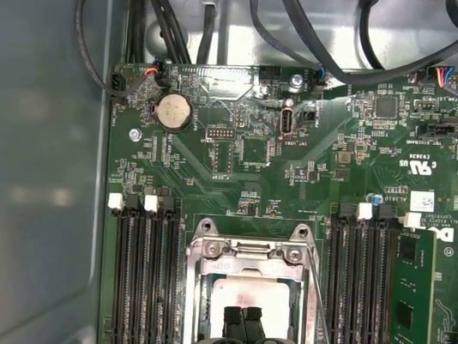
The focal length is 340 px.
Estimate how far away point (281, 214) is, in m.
0.198
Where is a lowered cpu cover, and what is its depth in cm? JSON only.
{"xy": [248, 253], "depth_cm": 19.3}
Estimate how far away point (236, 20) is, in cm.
21.6
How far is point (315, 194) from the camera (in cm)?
19.7
